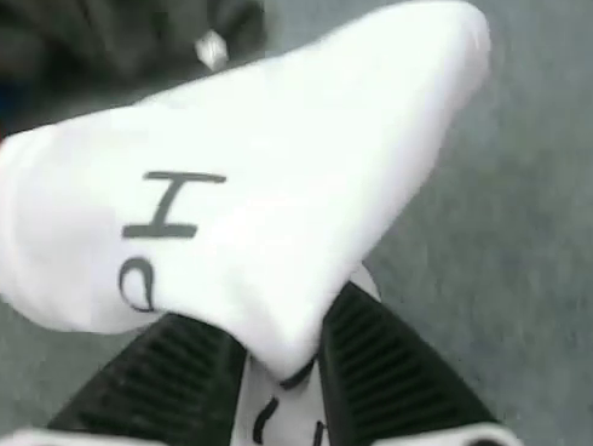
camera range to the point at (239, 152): 4.7 in.
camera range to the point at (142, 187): 4.8 in.
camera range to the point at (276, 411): 5.0 in.
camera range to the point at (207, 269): 4.4 in.
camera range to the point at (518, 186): 12.7 in.
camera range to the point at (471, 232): 12.4 in.
